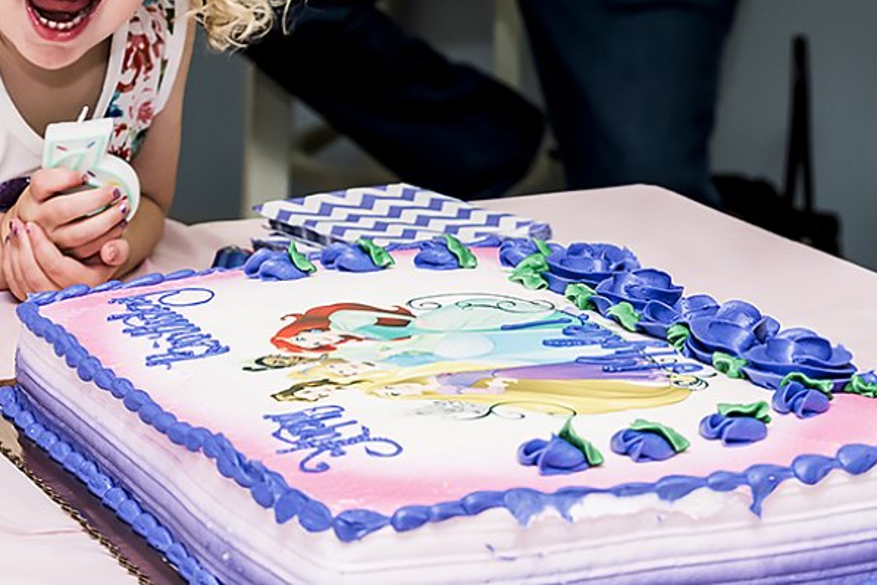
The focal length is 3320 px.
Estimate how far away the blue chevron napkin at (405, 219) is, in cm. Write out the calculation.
Endpoints: (266, 221), (545, 223)
Actual size: about 13.0 cm
Size in the image = sqrt((545 - 266)^2 + (223 - 221)^2) = 279 px
Distance = focal length * actual size / size in the image = 3320 * 13.0 / 279 = 154.7 cm
